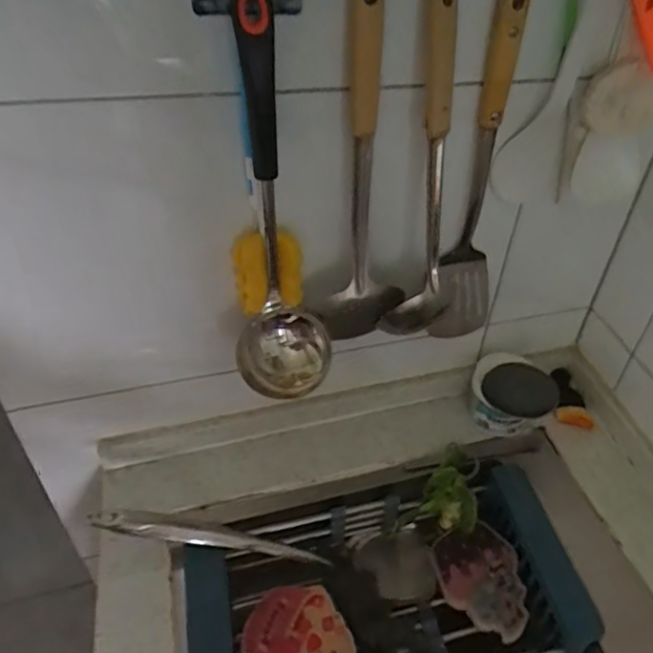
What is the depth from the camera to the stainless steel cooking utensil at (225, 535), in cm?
59.7
